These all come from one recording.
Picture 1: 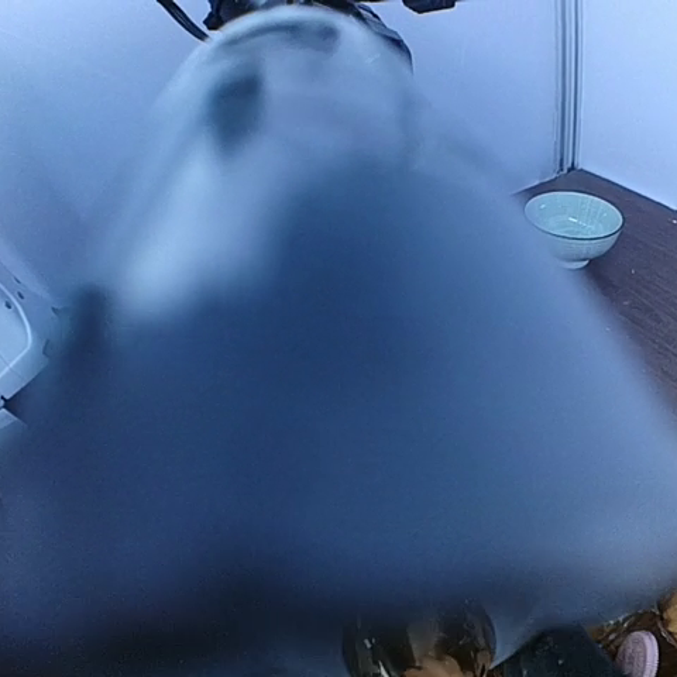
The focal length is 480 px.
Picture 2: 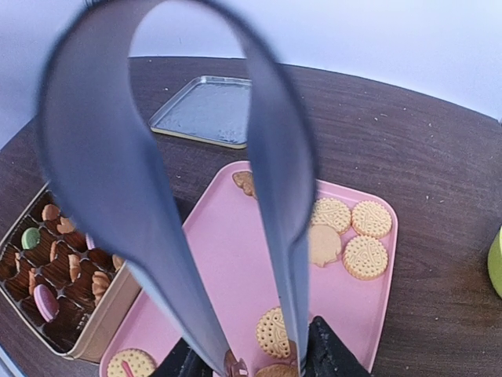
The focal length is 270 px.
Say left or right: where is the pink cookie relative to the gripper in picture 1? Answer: Right.
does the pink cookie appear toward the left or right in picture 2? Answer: Left.
